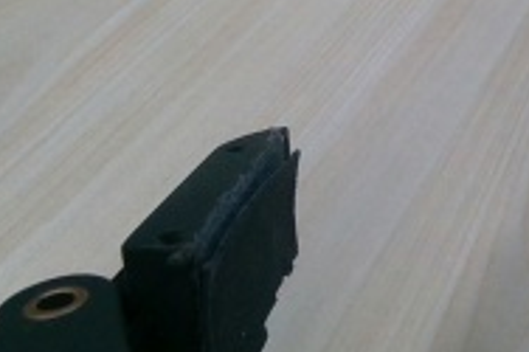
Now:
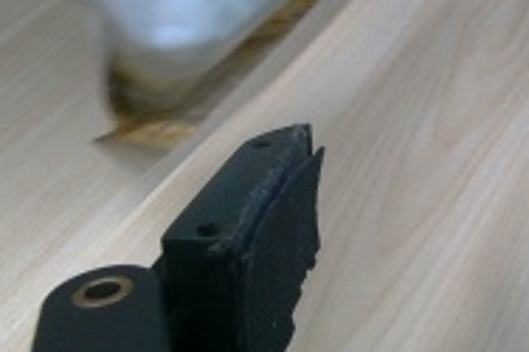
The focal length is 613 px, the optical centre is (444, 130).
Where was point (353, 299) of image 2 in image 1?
[507, 316]
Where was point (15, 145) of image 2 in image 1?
[133, 140]
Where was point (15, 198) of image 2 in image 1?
[140, 198]
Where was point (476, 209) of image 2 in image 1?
out of view
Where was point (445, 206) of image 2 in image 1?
out of view
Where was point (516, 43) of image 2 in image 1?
out of view
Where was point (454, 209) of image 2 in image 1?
out of view
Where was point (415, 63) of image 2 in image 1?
out of view
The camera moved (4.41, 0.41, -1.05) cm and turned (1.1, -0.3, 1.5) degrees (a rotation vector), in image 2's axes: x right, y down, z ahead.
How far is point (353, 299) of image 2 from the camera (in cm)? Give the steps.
In image 1: (507, 316)
Lens distortion: small
Corrected for the turn = (507, 316) rotated by (-1.1, 0.3, -1.5) degrees = (516, 327)
Shift in x = 516 - 353 = 163 px
Pixels from centre = 516 - 444 = 72 px
Depth = (focal length · move right - pixels from centre · move ahead) / shift = (613 · 4.41 - 72 · (-1.05)) / 163 = (2703.33 - (-75.6)) / 163 = 2778.93 / 163 = 17.0 cm
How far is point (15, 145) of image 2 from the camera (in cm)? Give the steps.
In image 1: (133, 140)
Lens distortion: too large to triangulate
Depth ≈ 19.0 cm
